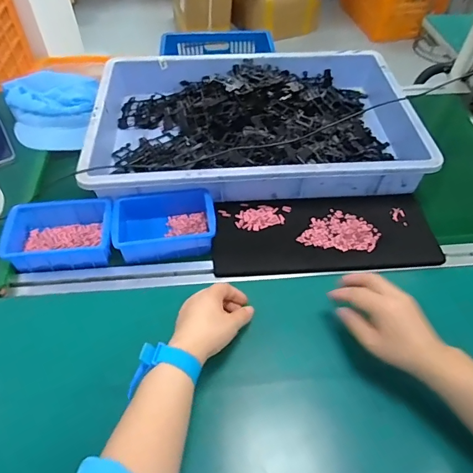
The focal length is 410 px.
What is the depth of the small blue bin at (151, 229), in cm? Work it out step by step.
Opposite edges: (110, 232), (216, 220)
Physical size ~ 16.4 cm
Size in the image = sqrt((216 - 110)**2 + (232 - 220)**2) = 107 px
Distance = focal length * physical size / size in the image = 410 * 16.4 / 107 = 62.8 cm
